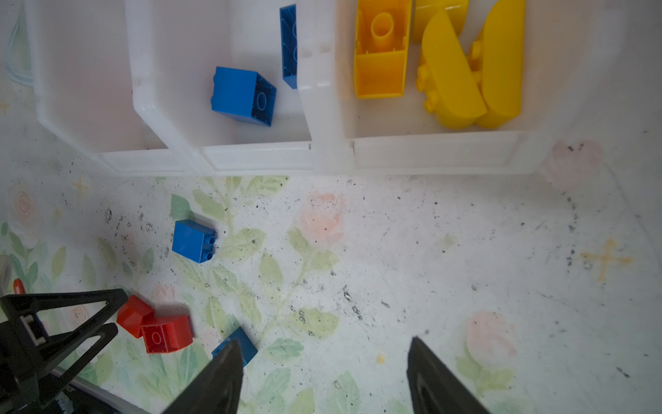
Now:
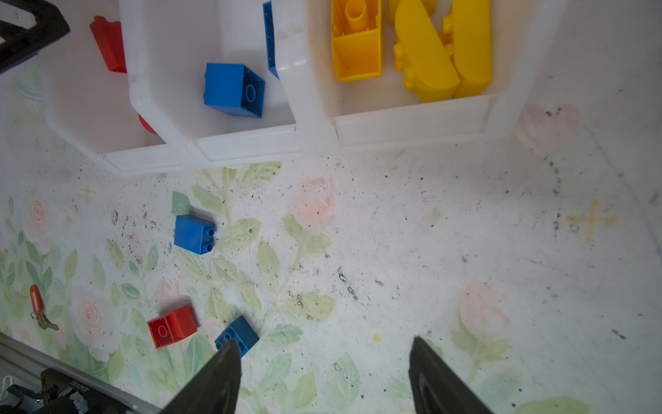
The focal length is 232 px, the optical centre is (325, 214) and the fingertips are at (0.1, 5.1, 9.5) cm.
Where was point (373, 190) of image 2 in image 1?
[385, 210]
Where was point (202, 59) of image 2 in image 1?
[211, 61]
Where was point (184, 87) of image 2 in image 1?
[191, 91]
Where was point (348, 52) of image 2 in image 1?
[370, 70]
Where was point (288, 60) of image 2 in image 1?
[311, 80]
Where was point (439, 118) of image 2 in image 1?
[463, 149]
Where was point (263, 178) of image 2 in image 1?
[270, 189]
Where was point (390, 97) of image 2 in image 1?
[409, 117]
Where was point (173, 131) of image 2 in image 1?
[178, 138]
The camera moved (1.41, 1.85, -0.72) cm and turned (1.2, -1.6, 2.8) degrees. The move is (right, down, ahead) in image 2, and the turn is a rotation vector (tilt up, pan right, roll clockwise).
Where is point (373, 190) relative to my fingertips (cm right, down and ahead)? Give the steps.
Same point in image 1: (385, 210)
Lens distortion: small
Without the rotation = (385, 210) rotated by (-1.2, 1.6, -2.8) degrees = (392, 212)
Parallax in y = 212 - 190 = 22 px
Pixels from centre = 212 - 214 = -2 px
Depth = (focal length * move down - pixels from centre * move ahead) / parallax = (232 * 1.85 - (-2) * (-0.72)) / 22 = (429.2 - 1.44) / 22 = 427.76 / 22 = 19.4 cm
Right of the camera = (x - centre x) * depth / focal length = (373 - 325) * 19.4 / 232 = 4.0 cm
Down from the camera = (y - centre y) * depth / focal length = (190 - 214) * 19.4 / 232 = -2.0 cm
Offset = (right, down, depth) - fingertips = (4.0, -2.0, 19.4) - (0.1, 5.1, 9.5) = (3.9, -7.1, 9.9) cm
Between the fingers? no
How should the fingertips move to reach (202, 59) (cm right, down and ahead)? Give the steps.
Same point in image 1: (211, 61)
Lens distortion: small
Without the rotation = (211, 61) rotated by (-1.2, 1.6, -2.8) degrees = (213, 75)
Parallax in y = 75 - 59 = 16 px
Pixels from centre = 75 - 214 = -139 px
Depth = (focal length * move down - pixels from centre * move ahead) / parallax = (232 * 1.85 - (-139) * (-0.72)) / 16 = (429.2 - 100.08) / 16 = 329.12 / 16 = 20.6 cm
Right of the camera ≈ -10.9 cm
Down from the camera ≈ -12.9 cm
Offset = (right, down, depth) - fingertips = (-10.9, -12.9, 20.6) - (0.1, 5.1, 9.5) = (-11.0, -18.0, 11.1) cm
Between the fingers? no
